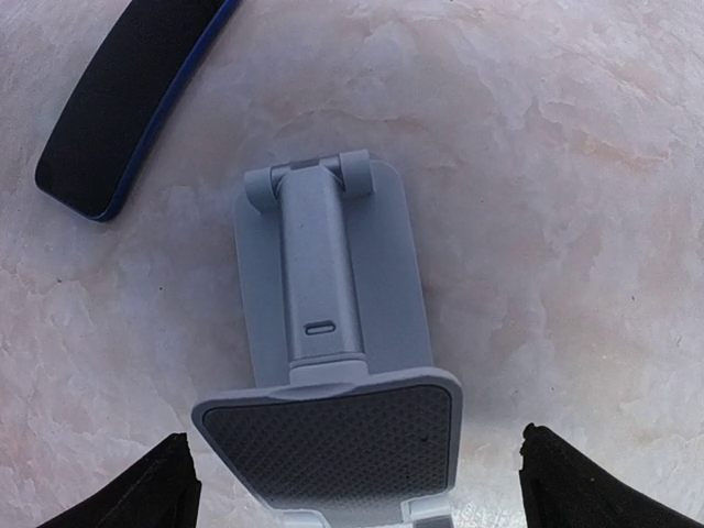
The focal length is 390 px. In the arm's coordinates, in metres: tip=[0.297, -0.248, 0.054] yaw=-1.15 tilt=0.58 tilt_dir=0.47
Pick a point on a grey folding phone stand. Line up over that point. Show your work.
Grey folding phone stand: at (329, 330)
Going straight down, the gripper lands at: (357, 457)
Error right in the image ≈ -0.008 m
Error up in the image ≈ 0.034 m
Image right, in the arm's axes = (cos(yaw), sin(yaw)) = (cos(-1.15), sin(-1.15)) = (0.408, -0.913)
Image up, in the arm's axes = (-sin(yaw), cos(yaw)) = (0.913, 0.408)
Move = error right × image right + error up × image up = -0.008 × (0.408, -0.913) + 0.034 × (0.913, 0.408) = (0.028, 0.021) m
Target = tip + move = (0.297, -0.248) + (0.028, 0.021) = (0.325, -0.227) m
Distance to move = √(0.028² + 0.021²) = 0.035 m
Lined up before moving (within 0.02 m)? 0.035 ≥ 0.02, so no
